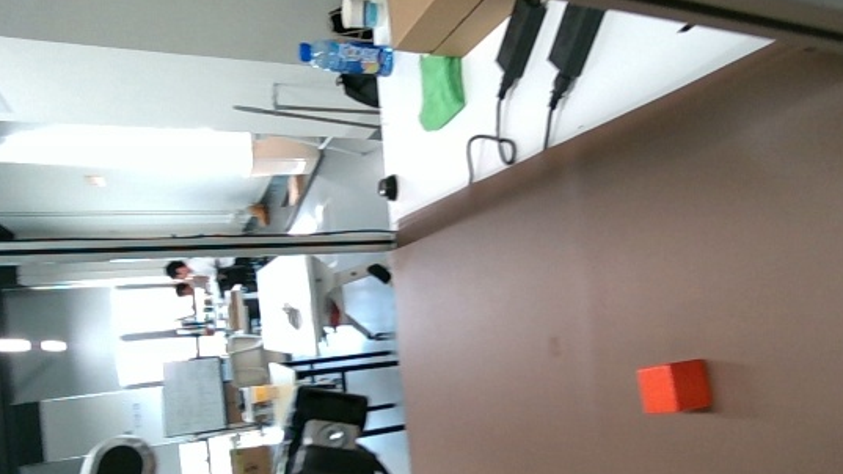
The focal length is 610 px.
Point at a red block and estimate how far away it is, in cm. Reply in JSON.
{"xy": [674, 386], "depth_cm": 60.6}
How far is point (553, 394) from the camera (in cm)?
88.5
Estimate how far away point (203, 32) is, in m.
2.40
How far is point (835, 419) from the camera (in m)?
0.50
